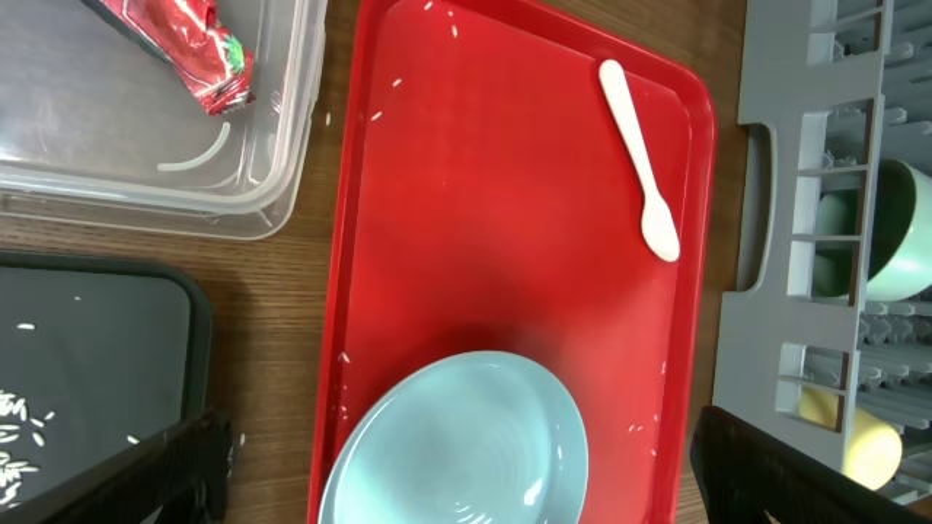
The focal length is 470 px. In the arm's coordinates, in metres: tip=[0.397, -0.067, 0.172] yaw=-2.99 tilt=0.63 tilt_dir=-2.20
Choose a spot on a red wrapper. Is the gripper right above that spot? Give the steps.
Red wrapper: at (176, 28)
Where the gripper would land: (311, 315)
Gap right in the picture ≈ -0.062 m
Gap up in the picture ≈ 0.132 m
Picture right, in the arm's axes = (cos(yaw), sin(yaw)) = (cos(-2.99), sin(-2.99)) = (-0.989, -0.151)
Picture up, in the arm's axes = (-sin(yaw), cos(yaw)) = (0.151, -0.989)
Move = gap right · picture right + gap up · picture up = -0.062 · (-0.989, -0.151) + 0.132 · (0.151, -0.989) = (0.081, -0.121) m
Goal = tip + move = (0.397, -0.067) + (0.081, -0.121) = (0.478, -0.188) m
Distance to move = √(0.081² + (-0.121)²) = 0.146 m
Lined up (within 0.02 m)? 0.146 ≥ 0.02, so no
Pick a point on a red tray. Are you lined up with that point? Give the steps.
Red tray: at (492, 256)
Where the gripper would land: (311, 315)
Gap right in the picture ≈ 0.113 m
Gap up in the picture ≈ 0.033 m
Picture right, in the arm's axes = (cos(yaw), sin(yaw)) = (cos(-2.99), sin(-2.99)) = (-0.989, -0.151)
Picture up, in the arm's axes = (-sin(yaw), cos(yaw)) = (0.151, -0.989)
Move = gap right · picture right + gap up · picture up = 0.113 · (-0.989, -0.151) + 0.033 · (0.151, -0.989) = (-0.107, -0.050) m
Goal = tip + move = (0.397, -0.067) + (-0.107, -0.050) = (0.290, -0.117) m
Distance to move = √((-0.107)² + (-0.050)²) = 0.118 m
Lined up (within 0.02 m)? 0.118 ≥ 0.02, so no
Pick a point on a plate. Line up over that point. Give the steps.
Plate: at (463, 451)
Where the gripper would land: (311, 315)
Gap right in the picture ≈ 0.093 m
Gap up in the picture ≈ -0.091 m
Picture right, in the arm's axes = (cos(yaw), sin(yaw)) = (cos(-2.99), sin(-2.99)) = (-0.989, -0.151)
Picture up, in the arm's axes = (-sin(yaw), cos(yaw)) = (0.151, -0.989)
Move = gap right · picture right + gap up · picture up = 0.093 · (-0.989, -0.151) + (-0.091) · (0.151, -0.989) = (-0.106, 0.076) m
Goal = tip + move = (0.397, -0.067) + (-0.106, 0.076) = (0.291, 0.009) m
Distance to move = √((-0.106)² + 0.076²) = 0.130 m
Lined up before moving (within 0.02 m)? 0.130 ≥ 0.02, so no
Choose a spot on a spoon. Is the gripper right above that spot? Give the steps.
Spoon: at (658, 230)
Where the gripper would land: (311, 315)
Gap right in the picture ≈ 0.261 m
Gap up in the picture ≈ 0.055 m
Picture right, in the arm's axes = (cos(yaw), sin(yaw)) = (cos(-2.99), sin(-2.99)) = (-0.989, -0.151)
Picture up, in the arm's axes = (-sin(yaw), cos(yaw)) = (0.151, -0.989)
Move = gap right · picture right + gap up · picture up = 0.261 · (-0.989, -0.151) + 0.055 · (0.151, -0.989) = (-0.250, -0.094) m
Goal = tip + move = (0.397, -0.067) + (-0.250, -0.094) = (0.147, -0.161) m
Distance to move = √((-0.250)² + (-0.094)²) = 0.267 m
Lined up (within 0.02 m)? 0.267 ≥ 0.02, so no
